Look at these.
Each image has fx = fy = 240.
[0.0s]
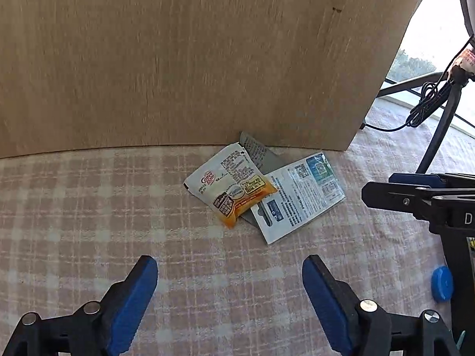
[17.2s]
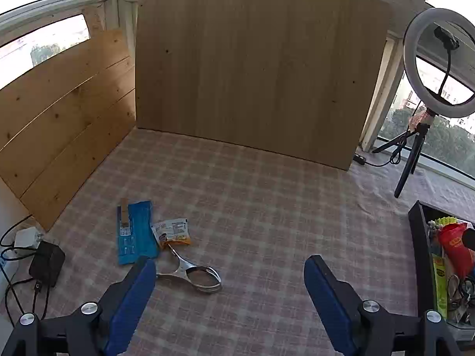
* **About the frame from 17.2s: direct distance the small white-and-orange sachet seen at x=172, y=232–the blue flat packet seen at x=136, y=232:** 64 millimeters
